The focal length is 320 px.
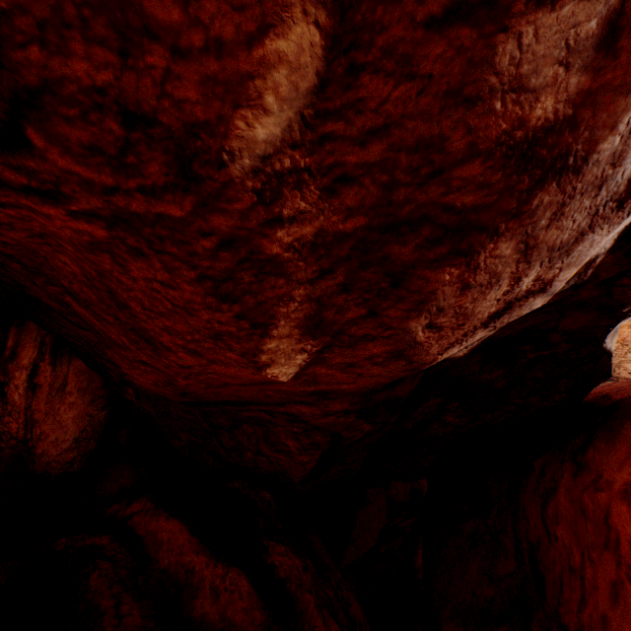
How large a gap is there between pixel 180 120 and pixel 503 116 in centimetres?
183

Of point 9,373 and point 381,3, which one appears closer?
point 381,3

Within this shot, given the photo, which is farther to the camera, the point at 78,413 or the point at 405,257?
the point at 78,413

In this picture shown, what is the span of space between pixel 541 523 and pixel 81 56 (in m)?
8.00

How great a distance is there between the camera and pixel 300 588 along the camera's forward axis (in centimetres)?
483

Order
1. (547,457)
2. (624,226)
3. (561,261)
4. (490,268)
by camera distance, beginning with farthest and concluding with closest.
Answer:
1. (547,457)
2. (624,226)
3. (561,261)
4. (490,268)

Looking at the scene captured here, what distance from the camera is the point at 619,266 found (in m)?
4.20

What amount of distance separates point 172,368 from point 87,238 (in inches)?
58.4

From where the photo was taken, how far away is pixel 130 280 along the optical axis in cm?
254

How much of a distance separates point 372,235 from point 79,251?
2290mm

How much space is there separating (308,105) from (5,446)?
7796 mm

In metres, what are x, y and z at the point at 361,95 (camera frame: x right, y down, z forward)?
(0.25, -1.20, 1.71)

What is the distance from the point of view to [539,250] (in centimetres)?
280

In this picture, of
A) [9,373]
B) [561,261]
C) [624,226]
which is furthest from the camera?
[9,373]

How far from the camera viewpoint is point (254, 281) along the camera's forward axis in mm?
2369

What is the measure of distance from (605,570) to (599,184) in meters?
4.82

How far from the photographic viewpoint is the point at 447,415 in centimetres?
614

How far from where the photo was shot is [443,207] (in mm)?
2260

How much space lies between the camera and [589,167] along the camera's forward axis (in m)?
2.30

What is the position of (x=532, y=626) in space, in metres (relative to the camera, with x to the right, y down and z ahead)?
(3.38, 4.83, 4.90)

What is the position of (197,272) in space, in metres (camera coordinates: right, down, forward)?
(-0.84, -0.31, 2.25)

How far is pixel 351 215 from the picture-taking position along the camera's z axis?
7.16ft

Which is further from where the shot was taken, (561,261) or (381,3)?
(561,261)
